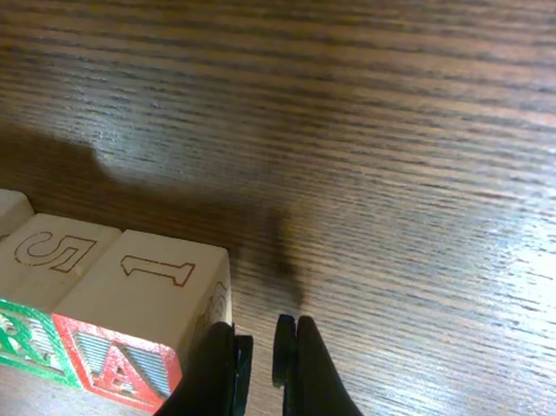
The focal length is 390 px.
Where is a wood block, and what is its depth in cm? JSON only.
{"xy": [141, 307], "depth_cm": 8.4}
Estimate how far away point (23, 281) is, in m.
0.090
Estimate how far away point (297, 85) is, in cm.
7.1
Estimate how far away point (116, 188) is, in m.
0.099
